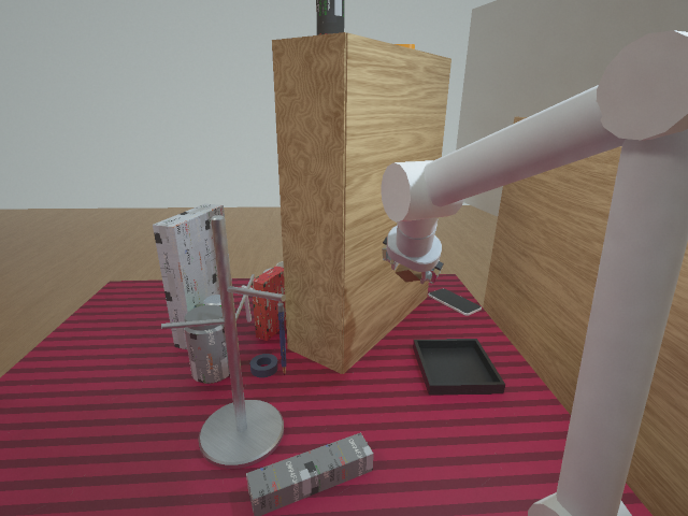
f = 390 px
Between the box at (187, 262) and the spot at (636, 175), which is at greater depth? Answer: Probably the box at (187, 262).
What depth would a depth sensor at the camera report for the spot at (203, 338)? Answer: Around 76.0 cm.
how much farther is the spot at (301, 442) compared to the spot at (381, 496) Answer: Roughly 9.0 cm.
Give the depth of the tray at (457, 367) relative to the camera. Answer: About 86.2 cm from the camera.
